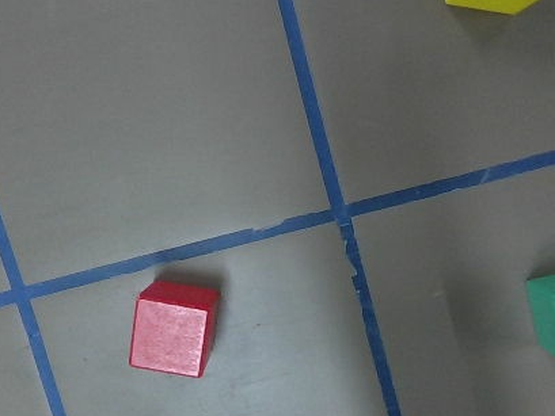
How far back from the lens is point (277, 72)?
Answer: Around 432 mm
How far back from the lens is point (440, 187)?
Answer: Around 435 mm
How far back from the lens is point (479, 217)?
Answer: Around 436 mm
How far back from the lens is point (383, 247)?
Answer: Around 440 mm
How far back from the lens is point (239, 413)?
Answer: Around 452 mm
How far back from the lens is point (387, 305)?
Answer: Around 443 mm
